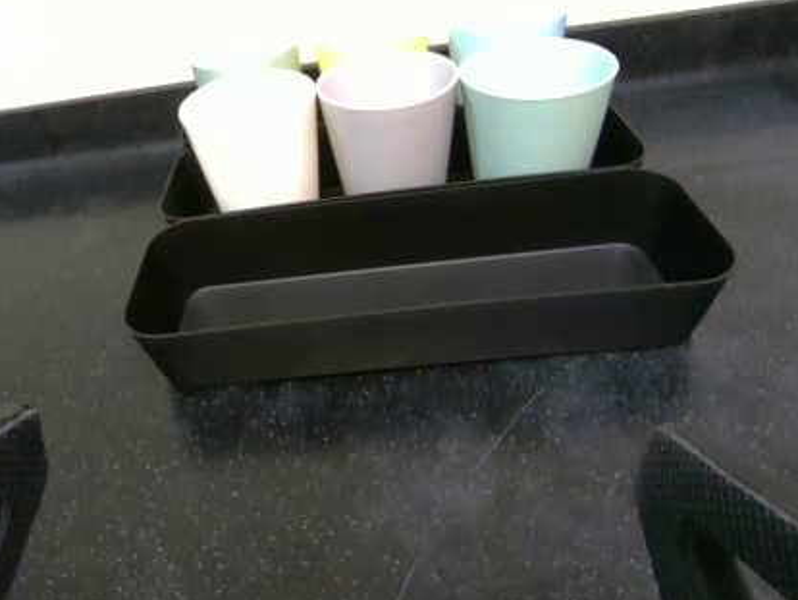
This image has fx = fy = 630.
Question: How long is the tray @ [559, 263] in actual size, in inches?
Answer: 10.4

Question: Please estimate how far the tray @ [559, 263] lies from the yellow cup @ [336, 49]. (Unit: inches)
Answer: 7.6

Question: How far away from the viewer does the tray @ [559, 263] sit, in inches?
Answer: 12.9

